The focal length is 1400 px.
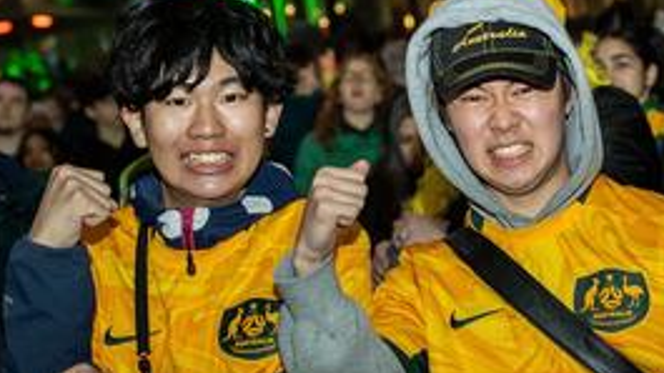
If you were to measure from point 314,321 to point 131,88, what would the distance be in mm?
831

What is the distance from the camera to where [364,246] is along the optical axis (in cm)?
320

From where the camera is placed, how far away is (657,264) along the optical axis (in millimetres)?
2915

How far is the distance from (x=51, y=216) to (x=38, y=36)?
2041 cm

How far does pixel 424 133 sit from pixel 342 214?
1.75ft

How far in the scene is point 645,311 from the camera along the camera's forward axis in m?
2.89

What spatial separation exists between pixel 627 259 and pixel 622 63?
12.1 feet

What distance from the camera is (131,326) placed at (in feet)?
10.4

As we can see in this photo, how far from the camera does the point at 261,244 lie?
10.5 ft

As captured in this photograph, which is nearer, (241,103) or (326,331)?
(326,331)

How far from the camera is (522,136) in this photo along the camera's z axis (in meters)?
2.98

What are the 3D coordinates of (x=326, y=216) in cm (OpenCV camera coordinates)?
(-1, 6, 274)

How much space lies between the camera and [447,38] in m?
3.11

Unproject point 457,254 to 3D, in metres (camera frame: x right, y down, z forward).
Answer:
(0.27, 0.15, 3.06)

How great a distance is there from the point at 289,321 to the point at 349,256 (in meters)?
0.39

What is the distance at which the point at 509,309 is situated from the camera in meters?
2.94

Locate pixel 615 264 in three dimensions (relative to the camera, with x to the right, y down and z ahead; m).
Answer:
(0.60, 0.16, 2.94)

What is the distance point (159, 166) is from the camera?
10.7 feet

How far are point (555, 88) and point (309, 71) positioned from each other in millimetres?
7184
